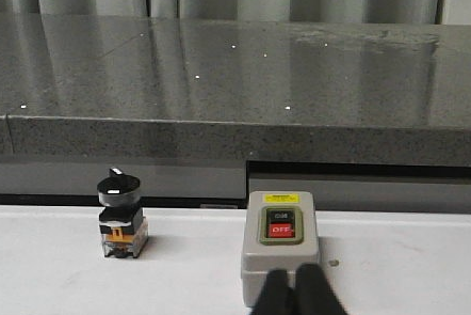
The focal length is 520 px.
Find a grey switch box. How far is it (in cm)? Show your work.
Pixel: (279, 254)
Edges: (242, 249), (320, 249)
Apparent size = 320 - 242 = 78 px
Real size ≈ 5.7 cm
Distance = focal length * real size / apparent size = 520 * 5.7 / 78 = 38.0 cm
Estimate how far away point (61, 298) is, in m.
0.40
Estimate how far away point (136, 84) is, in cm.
61.3
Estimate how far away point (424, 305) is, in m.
0.41
